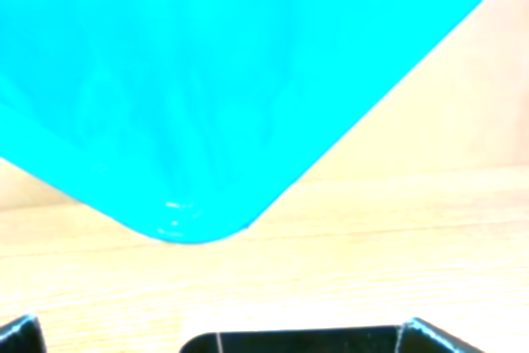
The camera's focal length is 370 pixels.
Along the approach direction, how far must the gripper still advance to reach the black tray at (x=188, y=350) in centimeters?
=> Approx. 13.0 centimetres.
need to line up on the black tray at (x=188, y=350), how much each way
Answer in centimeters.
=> 2.3 centimetres left and 14.3 centimetres down.
